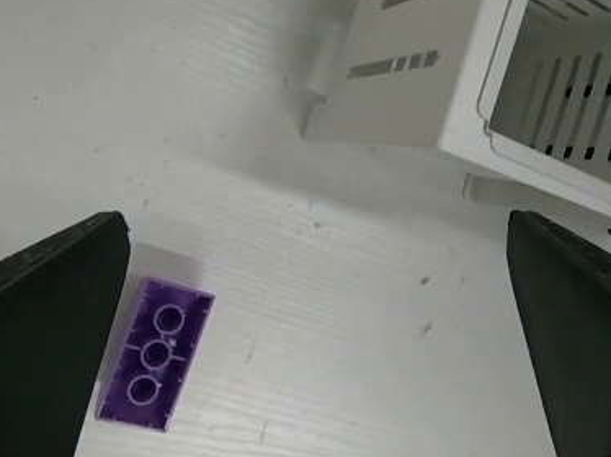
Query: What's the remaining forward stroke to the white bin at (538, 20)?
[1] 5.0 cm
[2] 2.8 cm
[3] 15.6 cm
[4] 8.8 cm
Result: [3]
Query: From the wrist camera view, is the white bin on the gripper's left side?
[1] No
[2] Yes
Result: [1]
